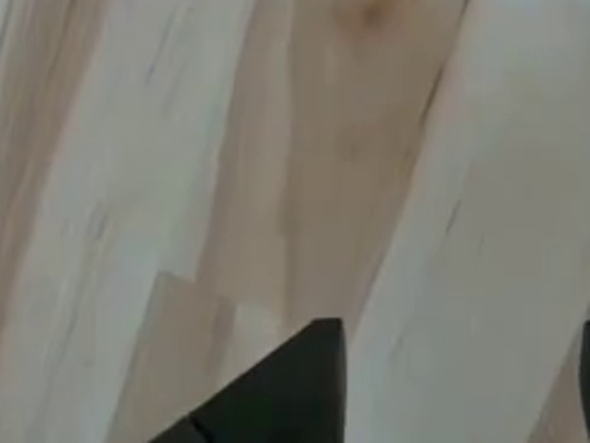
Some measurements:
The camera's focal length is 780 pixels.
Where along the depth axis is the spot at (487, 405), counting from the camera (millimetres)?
167 mm
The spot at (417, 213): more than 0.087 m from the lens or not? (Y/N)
Y
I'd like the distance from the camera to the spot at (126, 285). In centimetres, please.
17.1 cm
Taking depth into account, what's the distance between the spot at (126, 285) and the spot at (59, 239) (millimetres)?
17 mm
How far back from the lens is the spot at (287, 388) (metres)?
0.083 m
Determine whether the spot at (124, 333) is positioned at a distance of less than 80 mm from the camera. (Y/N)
N
